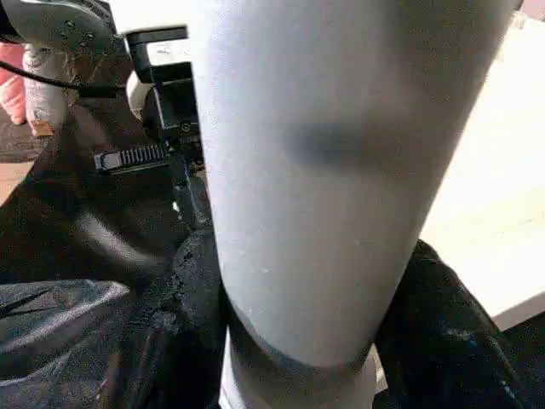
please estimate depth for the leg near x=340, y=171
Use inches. Approximately 1.9 in.
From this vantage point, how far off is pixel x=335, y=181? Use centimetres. Approximately 4.8 cm.
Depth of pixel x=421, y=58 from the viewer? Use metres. Approximately 0.039 m.
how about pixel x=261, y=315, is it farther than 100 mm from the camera Nope.
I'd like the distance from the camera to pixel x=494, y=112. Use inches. Approximately 11.3 in.
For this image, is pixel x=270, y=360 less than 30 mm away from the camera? Nope.
